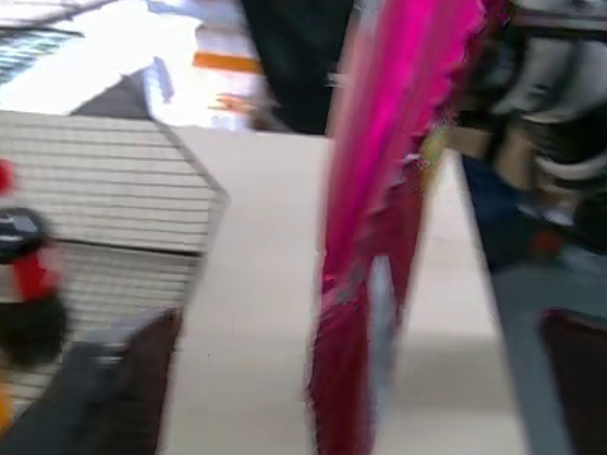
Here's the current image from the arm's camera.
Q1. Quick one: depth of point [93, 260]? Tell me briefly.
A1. Around 54.5 centimetres.

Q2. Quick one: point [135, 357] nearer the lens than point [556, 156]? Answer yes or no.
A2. yes

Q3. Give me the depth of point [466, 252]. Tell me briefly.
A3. It's roughly 59.6 centimetres from the lens.

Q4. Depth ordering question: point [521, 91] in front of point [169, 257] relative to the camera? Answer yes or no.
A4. yes

